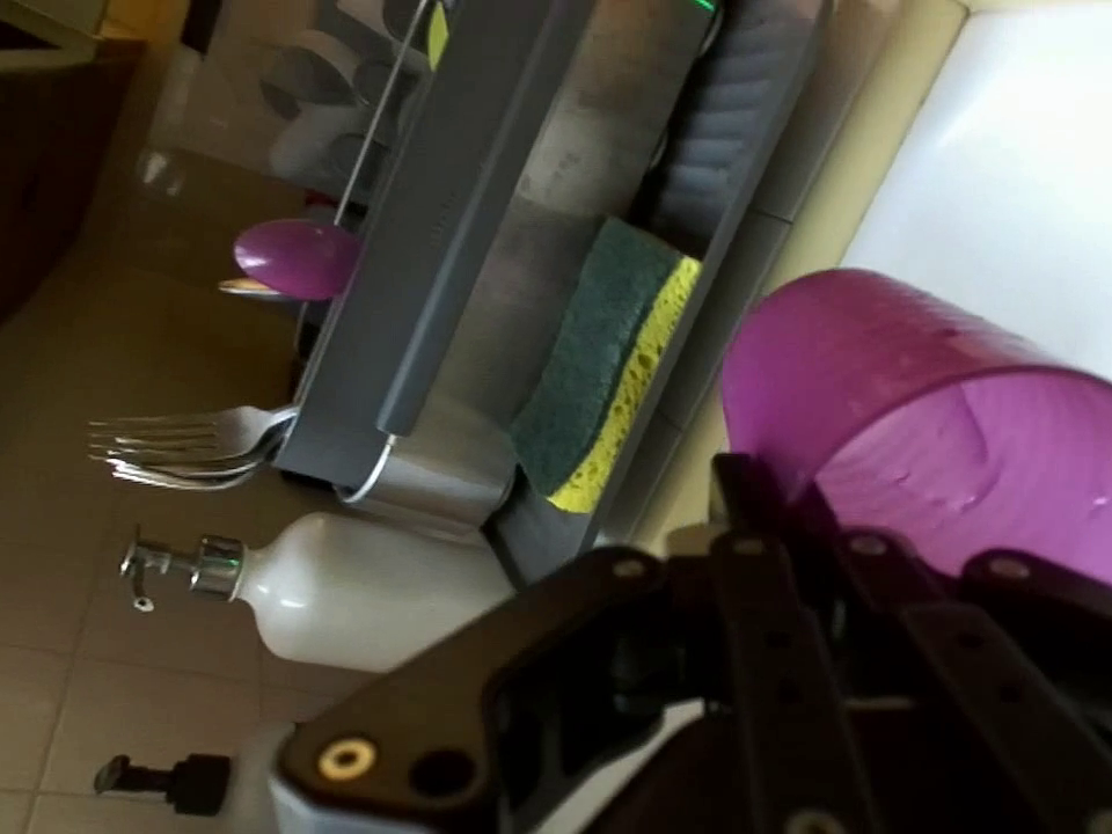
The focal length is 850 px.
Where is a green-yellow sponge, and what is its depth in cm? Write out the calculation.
Location: (605, 359)
Edges: (541, 494), (655, 238)
Apparent size = √((655 − 541)² + (494 − 238)²) = 280 px
Actual size ≈ 11.6 cm
Distance = focal length × actual size / apparent size = 850 × 11.6 / 280 = 35.2 cm
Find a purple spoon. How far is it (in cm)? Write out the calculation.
Location: (298, 257)
Edges: (234, 242), (351, 271)
Apparent size = √((351 − 234)² + (271 − 242)²) = 121 px
Actual size ≈ 4.7 cm
Distance = focal length × actual size / apparent size = 850 × 4.7 / 121 = 33.0 cm
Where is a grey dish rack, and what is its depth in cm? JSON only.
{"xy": [454, 233], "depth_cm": 37.1}
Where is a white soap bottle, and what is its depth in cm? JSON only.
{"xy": [373, 591], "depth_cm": 44.2}
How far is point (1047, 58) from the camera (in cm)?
33.1
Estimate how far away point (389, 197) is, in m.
0.36
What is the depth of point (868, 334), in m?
0.16
